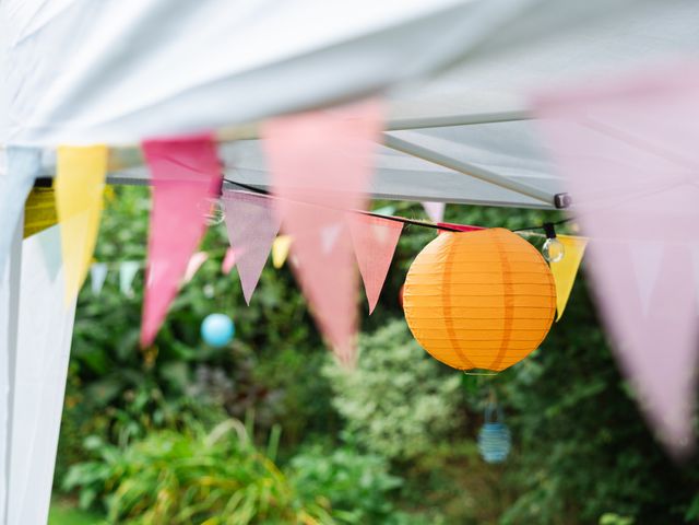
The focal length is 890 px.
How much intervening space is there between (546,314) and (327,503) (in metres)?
3.39

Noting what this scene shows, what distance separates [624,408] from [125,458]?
301 centimetres

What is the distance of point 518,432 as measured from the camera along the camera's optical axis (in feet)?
19.8

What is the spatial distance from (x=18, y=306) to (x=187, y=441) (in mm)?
4062

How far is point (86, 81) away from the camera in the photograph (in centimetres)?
112

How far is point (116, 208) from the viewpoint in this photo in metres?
7.26

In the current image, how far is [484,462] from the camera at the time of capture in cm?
614

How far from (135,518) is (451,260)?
388cm

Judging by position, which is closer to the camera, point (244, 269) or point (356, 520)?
point (244, 269)

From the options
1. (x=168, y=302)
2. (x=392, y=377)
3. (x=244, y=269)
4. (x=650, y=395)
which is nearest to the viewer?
(x=650, y=395)

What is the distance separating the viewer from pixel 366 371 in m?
6.15

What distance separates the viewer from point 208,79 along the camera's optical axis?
0.99 meters

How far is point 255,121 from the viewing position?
0.94m

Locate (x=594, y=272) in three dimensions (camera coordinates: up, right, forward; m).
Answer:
(-0.01, 0.23, 0.82)

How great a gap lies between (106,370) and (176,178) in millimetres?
5973

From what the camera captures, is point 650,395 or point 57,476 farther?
point 57,476

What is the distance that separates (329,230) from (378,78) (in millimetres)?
182

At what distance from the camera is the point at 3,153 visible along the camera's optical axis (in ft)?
4.20

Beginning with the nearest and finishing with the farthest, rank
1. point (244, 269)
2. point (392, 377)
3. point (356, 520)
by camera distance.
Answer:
point (244, 269), point (356, 520), point (392, 377)

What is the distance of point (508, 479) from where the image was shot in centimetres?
578

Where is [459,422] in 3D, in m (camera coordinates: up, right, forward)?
(-1.13, 0.78, 6.29)

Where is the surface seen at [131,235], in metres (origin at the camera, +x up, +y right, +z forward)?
(0.21, -1.72, 7.00)

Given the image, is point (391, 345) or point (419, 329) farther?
point (391, 345)
